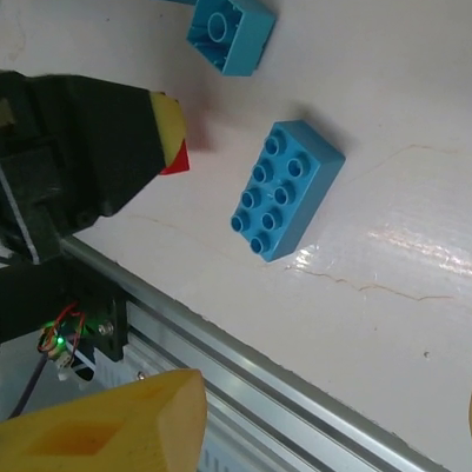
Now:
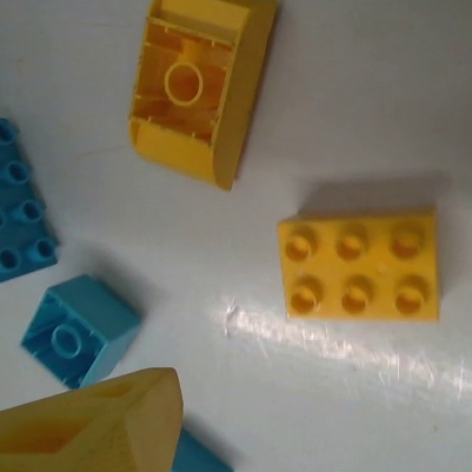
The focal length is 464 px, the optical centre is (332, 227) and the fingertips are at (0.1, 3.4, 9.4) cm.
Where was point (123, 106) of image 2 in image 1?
out of view
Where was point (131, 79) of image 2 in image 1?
out of view
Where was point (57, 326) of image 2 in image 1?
[212, 14]
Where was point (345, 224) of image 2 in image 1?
out of view
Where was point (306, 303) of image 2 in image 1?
out of view
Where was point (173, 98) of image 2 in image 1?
out of view
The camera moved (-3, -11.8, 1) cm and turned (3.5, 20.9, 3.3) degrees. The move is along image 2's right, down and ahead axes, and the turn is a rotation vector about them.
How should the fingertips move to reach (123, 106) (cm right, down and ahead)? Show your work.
In image 1: out of view, so can't triangulate
Depth ≈ 17.2 cm
Right of the camera = (x - centre x) × depth / focal length = (123 - 332) × 17.2 / 464 = -7.7 cm
Down from the camera = (y - centre y) × depth / focal length = (106 - 227) × 17.2 / 464 = -4.5 cm
Offset = (right, down, depth) - fingertips = (-7.7, -4.5, 17.2) - (0.1, 3.4, 9.4) = (-7.8, -7.9, 7.8) cm
Would closing now pinch that exact spot? no
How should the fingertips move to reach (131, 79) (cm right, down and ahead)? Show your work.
In image 1: out of view, so can't triangulate
Depth ≈ 16.9 cm
Right of the camera = (x - centre x) × depth / focal length = (131 - 332) × 16.9 / 464 = -7.3 cm
Down from the camera = (y - centre y) × depth / focal length = (79 - 227) × 16.9 / 464 = -5.4 cm
Offset = (right, down, depth) - fingertips = (-7.3, -5.4, 16.9) - (0.1, 3.4, 9.4) = (-7.4, -8.8, 7.5) cm
Would closing now pinch that exact spot? no
